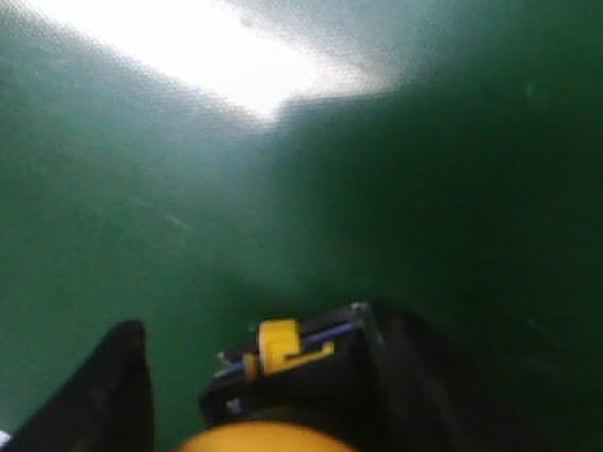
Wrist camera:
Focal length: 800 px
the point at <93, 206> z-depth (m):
0.170
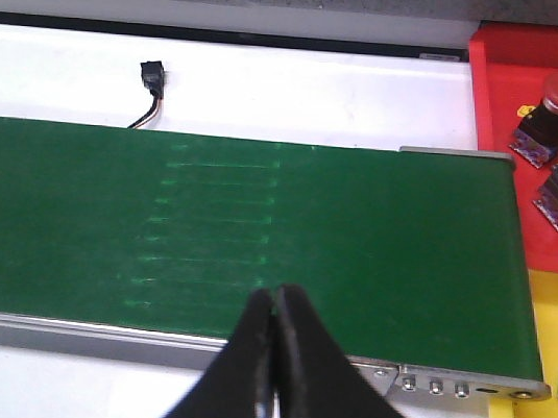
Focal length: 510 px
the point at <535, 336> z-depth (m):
0.295
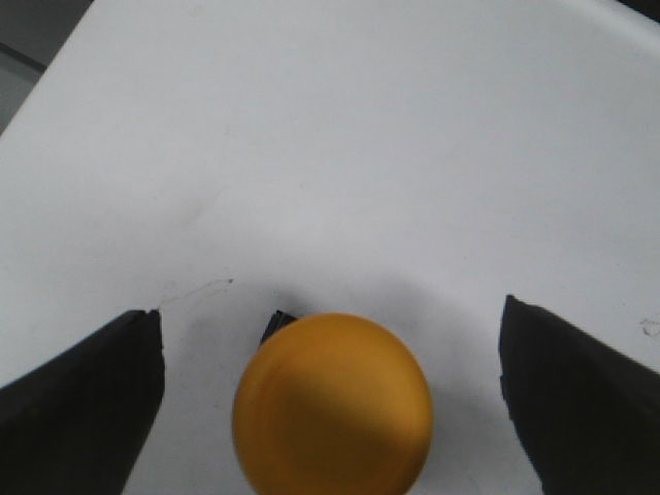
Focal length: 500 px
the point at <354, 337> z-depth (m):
0.099
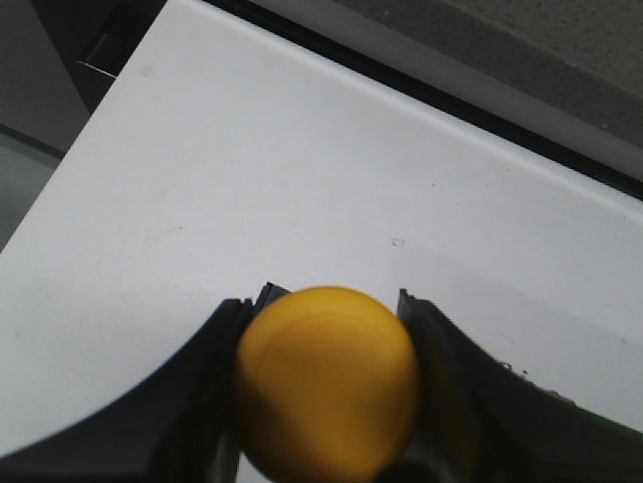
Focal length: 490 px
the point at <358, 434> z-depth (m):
0.092
